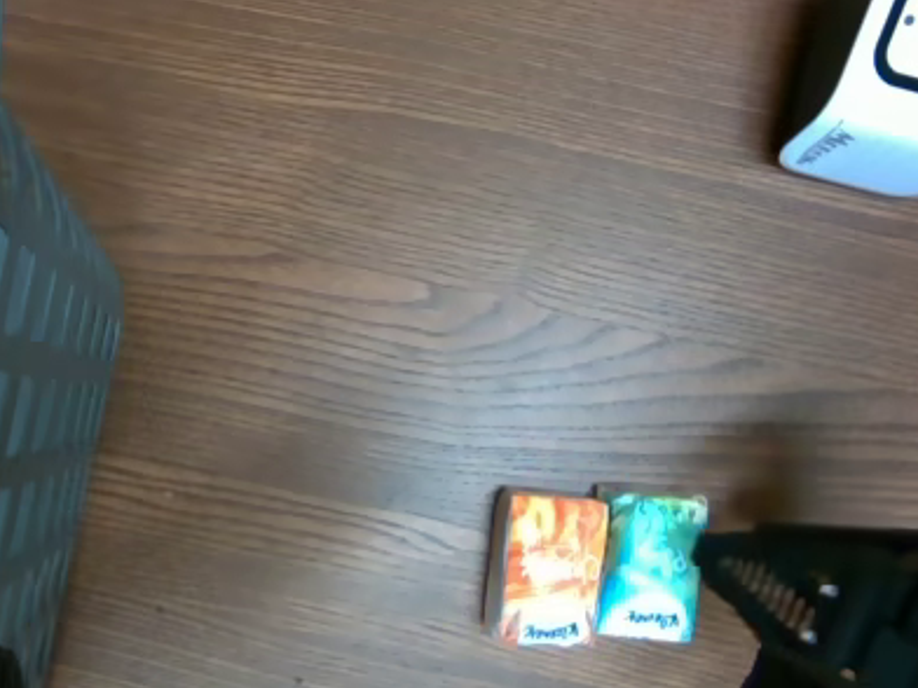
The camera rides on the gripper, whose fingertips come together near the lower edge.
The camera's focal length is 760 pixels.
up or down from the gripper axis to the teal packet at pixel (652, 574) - down
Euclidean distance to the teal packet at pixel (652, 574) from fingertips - 13 inches
